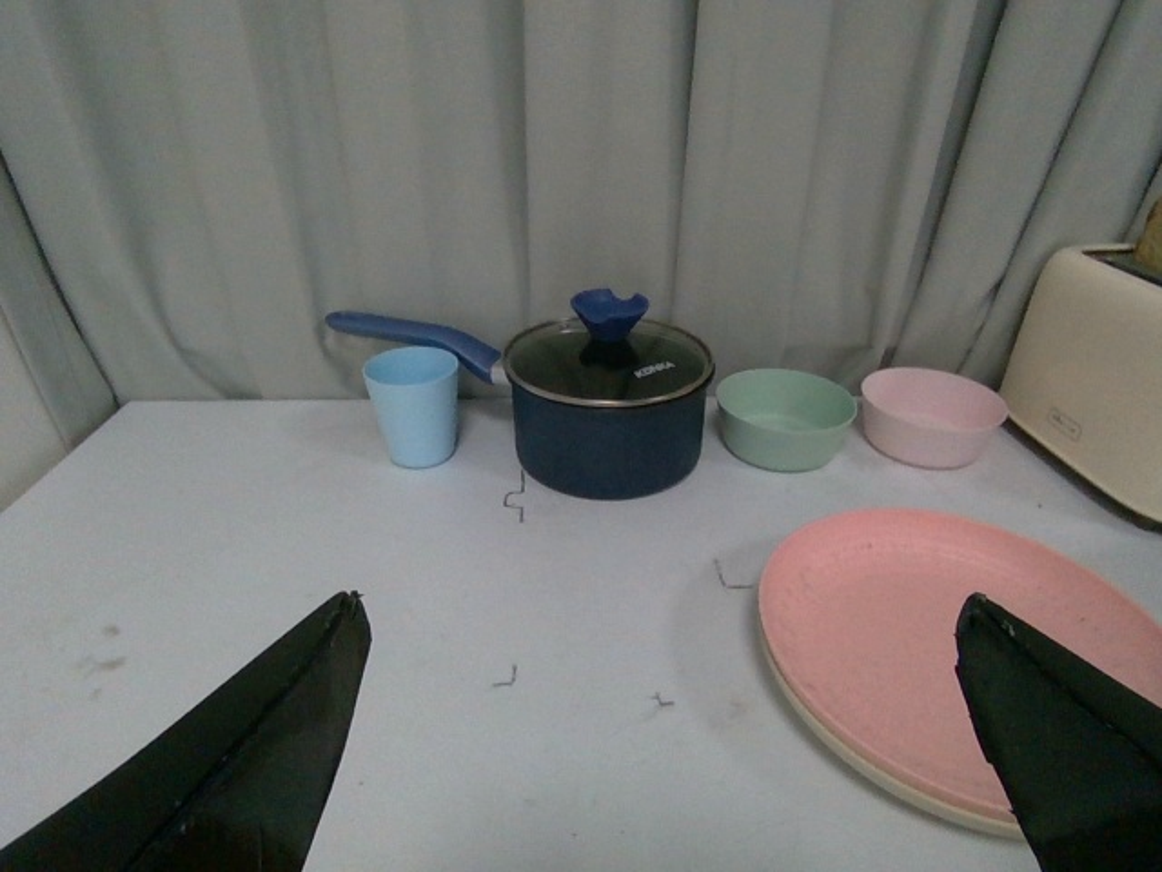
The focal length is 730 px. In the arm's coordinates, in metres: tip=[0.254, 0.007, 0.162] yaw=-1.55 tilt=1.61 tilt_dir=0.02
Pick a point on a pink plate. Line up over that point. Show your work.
Pink plate: pixel (865, 591)
Spot straight below the gripper: below the image
Gap right in the image: about 0.181 m
Gap up in the image: about 0.284 m
Image right, in the arm's axes = (cos(yaw), sin(yaw)) = (cos(-1.55), sin(-1.55)) = (0.021, -1.000)
Image up, in the arm's axes = (-sin(yaw), cos(yaw)) = (1.000, 0.021)
Move = gap right * image right + gap up * image up = 0.181 * (0.021, -1.000) + 0.284 * (1.000, 0.021) = (0.288, -0.175) m
Goal = tip + move = (0.254, 0.007) + (0.288, -0.175) = (0.542, -0.168) m
Distance to move = sqrt(0.288^2 + (-0.175)^2) = 0.337 m
Lined up before moving (within 0.02 m)? 0.337 >= 0.02, so no
